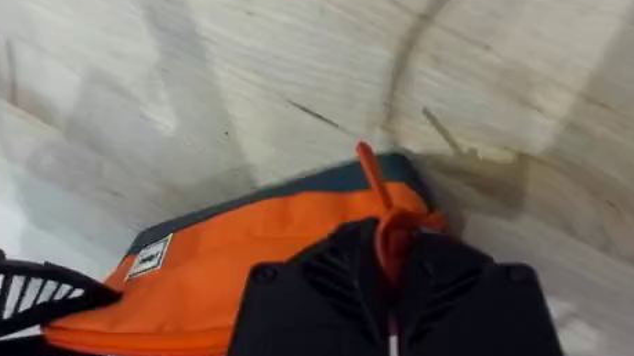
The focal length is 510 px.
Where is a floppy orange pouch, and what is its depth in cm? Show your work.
Location: (178, 276)
Endpoints: (96, 353), (396, 153)
Apparent size = √((396 - 96)² + (353 - 153)²) = 361 px
Physical size ≈ 16.6 cm
Depth = focal length × physical size / apparent size = 510 × 16.6 / 361 = 23.5 cm
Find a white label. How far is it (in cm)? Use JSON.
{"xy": [151, 255], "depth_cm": 27.5}
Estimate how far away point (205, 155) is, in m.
0.295
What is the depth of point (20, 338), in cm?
24.9
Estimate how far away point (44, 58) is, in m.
0.314
